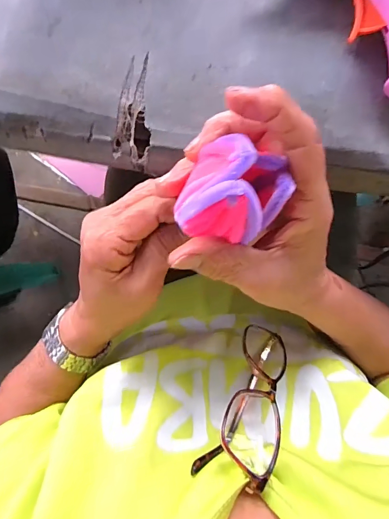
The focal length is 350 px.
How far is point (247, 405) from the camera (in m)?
0.25
